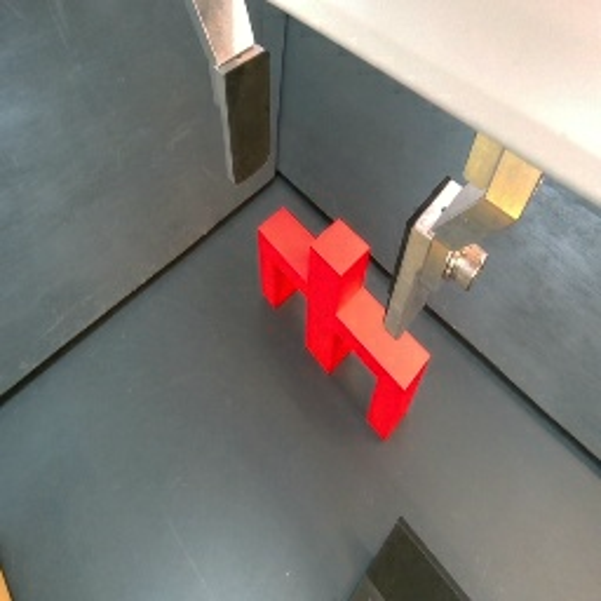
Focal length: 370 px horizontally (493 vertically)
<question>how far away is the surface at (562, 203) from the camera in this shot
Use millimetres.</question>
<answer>298 mm.</answer>
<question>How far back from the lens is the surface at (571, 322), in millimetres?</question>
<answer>293 mm.</answer>
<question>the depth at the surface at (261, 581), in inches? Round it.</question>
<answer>10 in.</answer>
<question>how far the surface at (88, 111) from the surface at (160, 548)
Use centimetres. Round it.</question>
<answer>29 cm.</answer>
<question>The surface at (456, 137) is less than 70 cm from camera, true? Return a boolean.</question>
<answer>True</answer>
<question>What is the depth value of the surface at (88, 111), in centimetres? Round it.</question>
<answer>33 cm.</answer>
